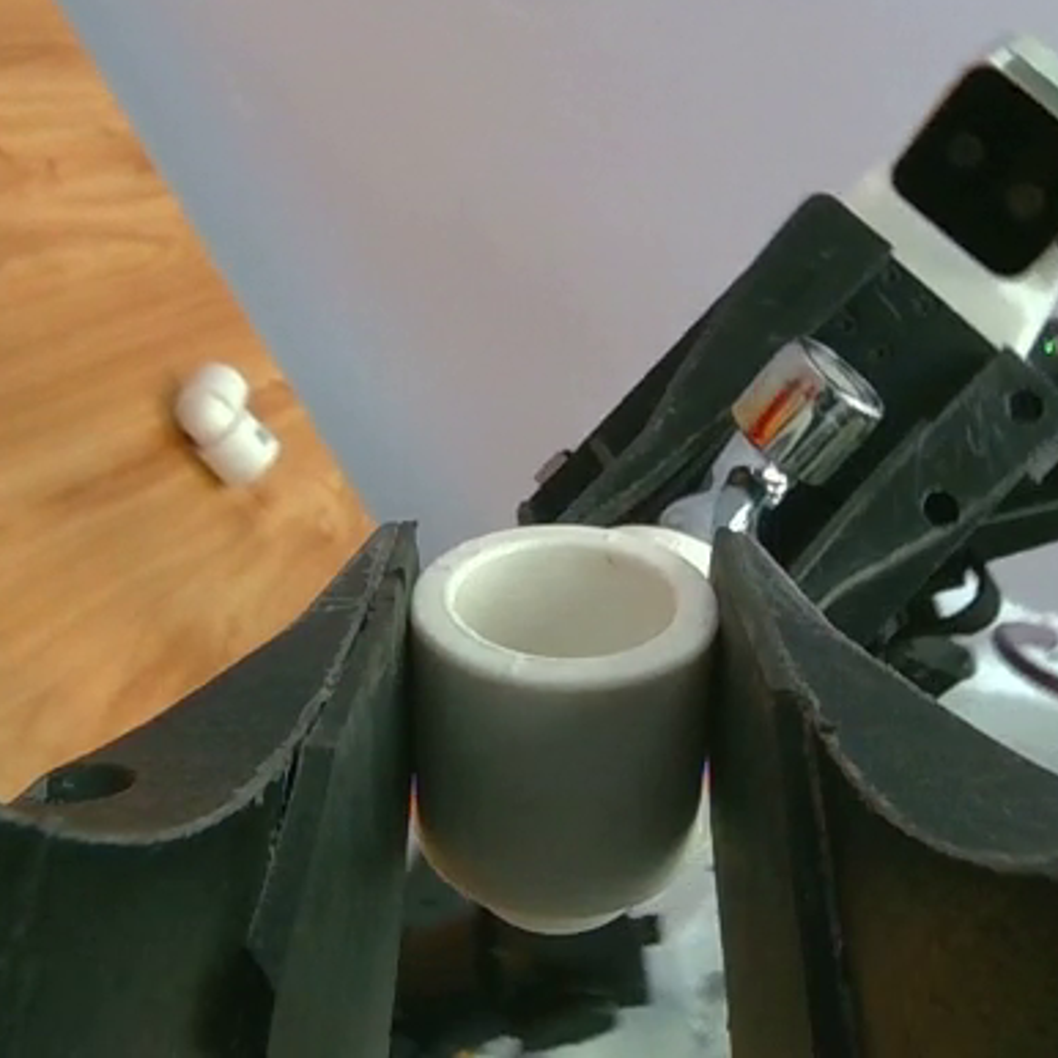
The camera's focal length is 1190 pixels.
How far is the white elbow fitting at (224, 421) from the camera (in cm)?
66.6
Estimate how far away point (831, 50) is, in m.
0.736
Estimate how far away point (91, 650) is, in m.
0.533
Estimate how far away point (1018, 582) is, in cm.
80.1
